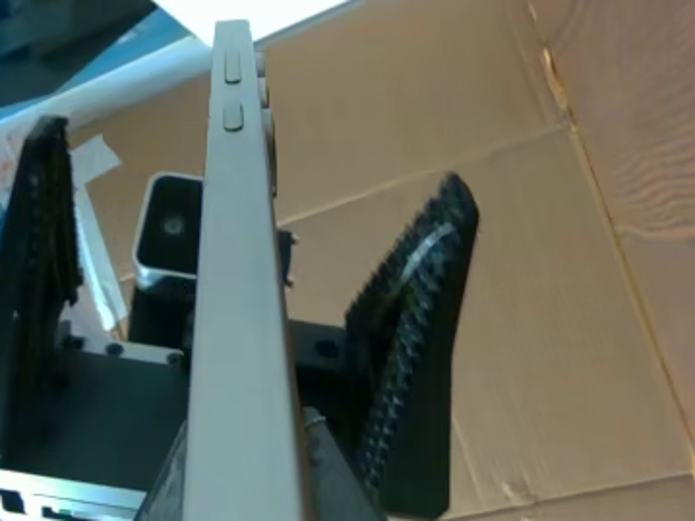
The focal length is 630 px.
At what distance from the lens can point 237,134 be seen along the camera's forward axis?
0.371ft

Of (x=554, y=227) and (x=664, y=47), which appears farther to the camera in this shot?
(x=554, y=227)

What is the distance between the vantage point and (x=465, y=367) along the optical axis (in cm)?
72.7

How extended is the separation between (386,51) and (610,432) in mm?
472

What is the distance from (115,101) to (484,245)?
0.48 meters

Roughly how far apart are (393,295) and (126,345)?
0.273 ft

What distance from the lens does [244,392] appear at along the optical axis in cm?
7.3

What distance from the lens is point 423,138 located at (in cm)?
72.5

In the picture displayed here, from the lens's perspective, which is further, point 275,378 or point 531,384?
point 531,384

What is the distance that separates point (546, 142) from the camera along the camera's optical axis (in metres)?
0.71

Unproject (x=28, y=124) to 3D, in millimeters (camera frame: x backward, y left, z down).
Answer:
(-772, 424, -180)

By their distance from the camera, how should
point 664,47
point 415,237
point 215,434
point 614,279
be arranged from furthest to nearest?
point 614,279
point 664,47
point 415,237
point 215,434

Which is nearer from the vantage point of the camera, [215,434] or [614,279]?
[215,434]

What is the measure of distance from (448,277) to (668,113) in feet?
1.30

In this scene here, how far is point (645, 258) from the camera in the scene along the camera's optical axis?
0.63 meters

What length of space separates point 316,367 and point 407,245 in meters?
0.06

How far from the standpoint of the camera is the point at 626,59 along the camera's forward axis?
0.51 meters

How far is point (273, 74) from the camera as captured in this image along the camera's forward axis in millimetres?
744

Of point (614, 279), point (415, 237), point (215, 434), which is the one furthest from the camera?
point (614, 279)

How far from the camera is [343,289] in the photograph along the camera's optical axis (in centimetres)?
74.0

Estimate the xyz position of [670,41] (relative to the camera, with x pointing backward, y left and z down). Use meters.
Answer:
(-0.423, -0.197, -0.136)

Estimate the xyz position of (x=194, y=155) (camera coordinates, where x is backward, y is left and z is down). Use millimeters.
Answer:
(-754, 189, -129)

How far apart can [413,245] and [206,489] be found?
0.301 ft
